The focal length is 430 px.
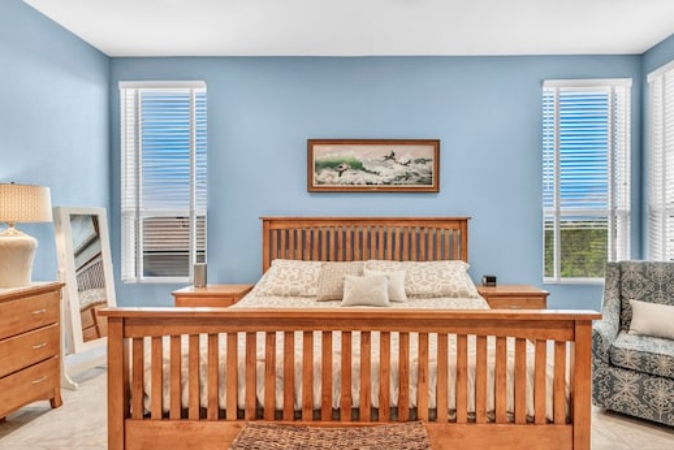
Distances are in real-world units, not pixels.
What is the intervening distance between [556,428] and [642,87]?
378 centimetres

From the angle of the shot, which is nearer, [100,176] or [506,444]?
[506,444]

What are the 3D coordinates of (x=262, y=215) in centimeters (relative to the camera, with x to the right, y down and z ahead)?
(-71, -9, 425)

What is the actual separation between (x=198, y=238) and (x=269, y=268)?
0.98 m

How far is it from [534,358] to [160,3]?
3390mm

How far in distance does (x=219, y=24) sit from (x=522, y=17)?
2.40 meters

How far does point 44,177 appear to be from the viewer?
142 inches

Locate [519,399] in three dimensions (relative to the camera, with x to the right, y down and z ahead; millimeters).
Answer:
(732, 700, 1678)

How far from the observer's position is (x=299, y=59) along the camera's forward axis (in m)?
4.22

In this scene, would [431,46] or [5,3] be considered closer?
[5,3]

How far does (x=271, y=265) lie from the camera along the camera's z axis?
3.87 meters

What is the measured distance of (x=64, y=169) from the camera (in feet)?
12.5

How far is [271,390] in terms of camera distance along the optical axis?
5.85ft

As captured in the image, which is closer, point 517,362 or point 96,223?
point 517,362

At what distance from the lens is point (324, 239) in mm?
3990

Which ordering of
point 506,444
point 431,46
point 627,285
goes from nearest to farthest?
point 506,444
point 627,285
point 431,46

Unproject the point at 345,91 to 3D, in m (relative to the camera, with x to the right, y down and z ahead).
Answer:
(0.09, -1.27, 4.20)

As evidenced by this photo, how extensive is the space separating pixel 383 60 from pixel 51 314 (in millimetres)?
3401

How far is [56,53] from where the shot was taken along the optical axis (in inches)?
147

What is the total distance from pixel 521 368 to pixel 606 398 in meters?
1.46

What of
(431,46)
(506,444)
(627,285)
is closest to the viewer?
(506,444)

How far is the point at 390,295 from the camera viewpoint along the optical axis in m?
3.19

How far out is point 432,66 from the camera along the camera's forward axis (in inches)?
163
